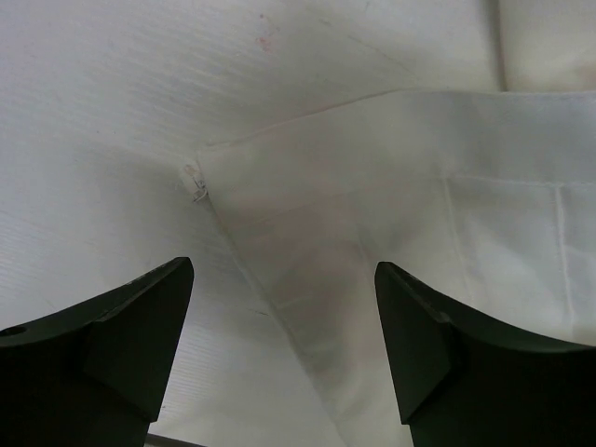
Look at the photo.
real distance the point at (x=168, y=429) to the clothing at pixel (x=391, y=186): 232 mm.
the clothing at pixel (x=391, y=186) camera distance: 147 mm.
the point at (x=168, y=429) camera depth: 255 mm.
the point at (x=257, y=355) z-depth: 208 mm.
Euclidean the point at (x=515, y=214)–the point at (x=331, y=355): 119 mm.
